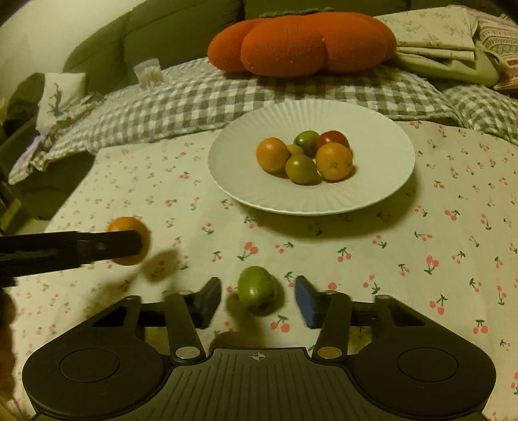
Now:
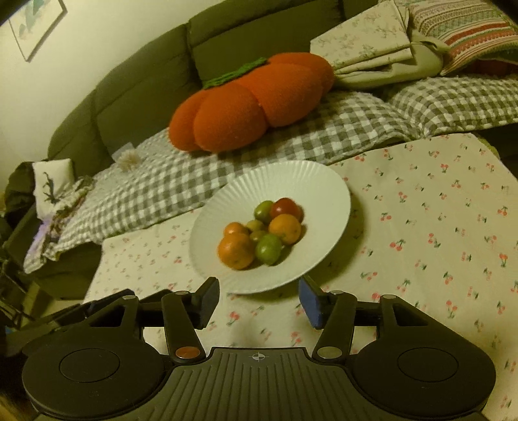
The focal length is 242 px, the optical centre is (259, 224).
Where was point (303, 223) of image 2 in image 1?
[353, 164]
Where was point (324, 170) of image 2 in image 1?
[383, 118]
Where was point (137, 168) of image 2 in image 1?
[157, 85]
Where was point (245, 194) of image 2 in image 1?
[286, 120]
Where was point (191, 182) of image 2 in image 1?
[221, 100]
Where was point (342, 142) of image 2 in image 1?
[398, 104]
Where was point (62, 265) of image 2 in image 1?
[49, 178]
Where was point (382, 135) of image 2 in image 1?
[440, 111]
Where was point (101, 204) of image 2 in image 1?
[108, 112]
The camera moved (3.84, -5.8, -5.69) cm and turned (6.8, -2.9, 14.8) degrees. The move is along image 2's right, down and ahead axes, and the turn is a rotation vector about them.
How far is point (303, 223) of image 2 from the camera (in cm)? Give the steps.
Same point in image 1: (353, 164)
Lens distortion: too large to triangulate
Estimated depth: about 29.4 cm
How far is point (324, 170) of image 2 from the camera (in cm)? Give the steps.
Same point in image 1: (383, 118)
Lens distortion: too large to triangulate
Estimated depth: about 29.9 cm
